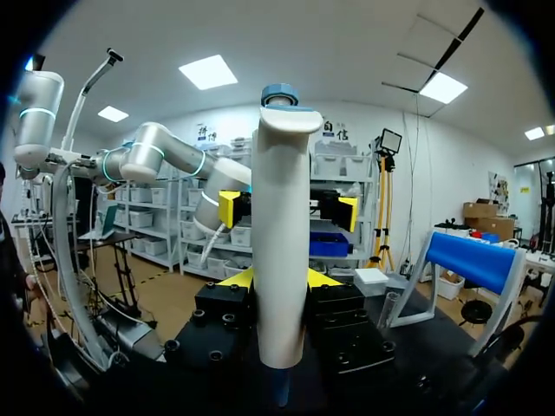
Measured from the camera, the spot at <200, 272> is 7 feet away.
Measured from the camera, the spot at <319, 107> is 8 feet away.
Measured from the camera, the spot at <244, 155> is 7 feet away.
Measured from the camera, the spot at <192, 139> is 9 feet away.
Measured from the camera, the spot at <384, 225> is 7 feet away.
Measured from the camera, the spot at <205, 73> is 6 feet away.
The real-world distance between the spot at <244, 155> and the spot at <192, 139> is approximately 5 feet.
